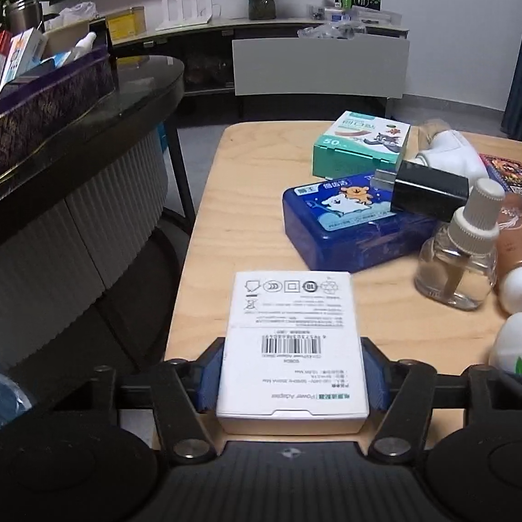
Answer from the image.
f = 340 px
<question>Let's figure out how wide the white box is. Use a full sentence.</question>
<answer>The width across the white box works out to 0.056 m.</answer>
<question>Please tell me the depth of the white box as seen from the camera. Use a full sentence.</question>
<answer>The photo places the white box at a depth of 0.137 m.</answer>
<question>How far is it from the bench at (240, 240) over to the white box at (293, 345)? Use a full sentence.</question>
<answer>The Euclidean distance from the bench to the white box measures 0.112 m.</answer>
